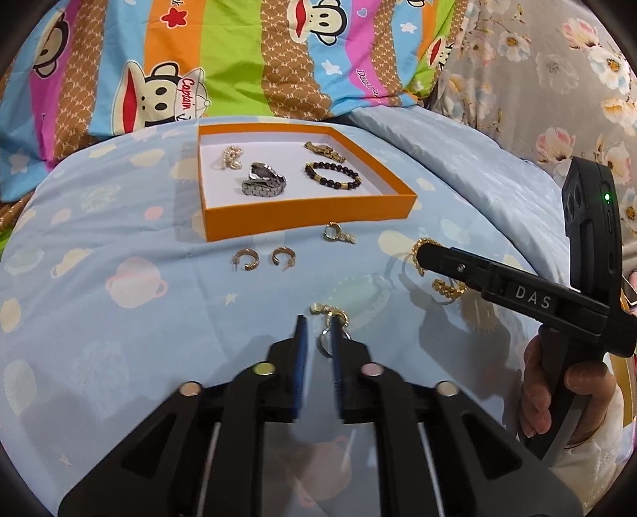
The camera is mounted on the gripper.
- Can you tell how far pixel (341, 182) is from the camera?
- 0.286 m
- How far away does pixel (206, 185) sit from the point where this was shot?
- 0.224 m
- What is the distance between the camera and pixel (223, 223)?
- 0.166 m
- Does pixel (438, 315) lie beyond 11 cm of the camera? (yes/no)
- yes
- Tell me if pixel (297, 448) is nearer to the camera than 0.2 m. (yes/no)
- yes
